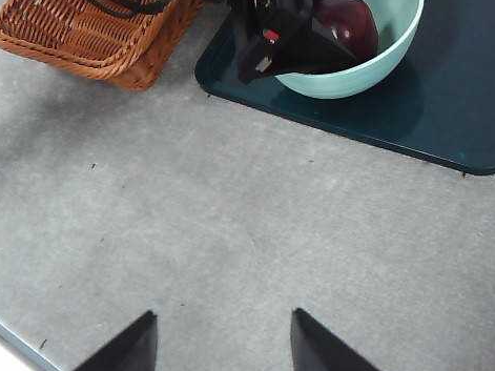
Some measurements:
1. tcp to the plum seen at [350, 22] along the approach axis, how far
approximately 24.2 cm
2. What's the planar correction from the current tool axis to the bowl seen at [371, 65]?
right 9.6 cm; up 4.9 cm
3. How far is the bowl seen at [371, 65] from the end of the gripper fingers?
approximately 24.2 cm
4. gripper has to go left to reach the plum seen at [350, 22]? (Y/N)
N
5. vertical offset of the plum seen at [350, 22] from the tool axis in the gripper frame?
up 7.5 cm
